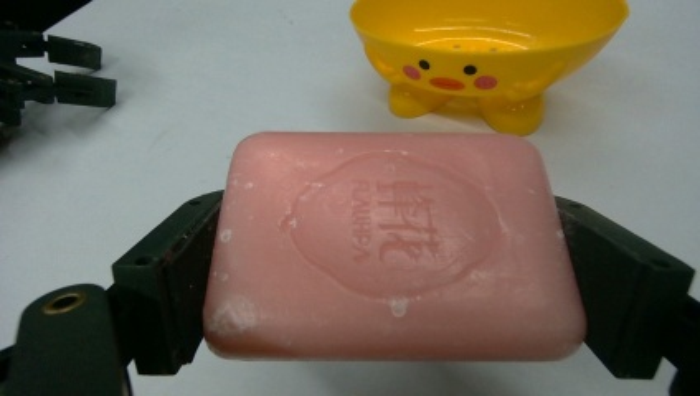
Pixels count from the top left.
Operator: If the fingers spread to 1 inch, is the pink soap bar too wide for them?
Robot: yes
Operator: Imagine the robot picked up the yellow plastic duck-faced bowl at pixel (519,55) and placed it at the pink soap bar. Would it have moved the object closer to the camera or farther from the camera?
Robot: closer
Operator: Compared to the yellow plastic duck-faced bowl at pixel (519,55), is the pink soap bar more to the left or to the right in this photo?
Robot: left
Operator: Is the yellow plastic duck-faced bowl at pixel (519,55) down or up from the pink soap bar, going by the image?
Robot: up
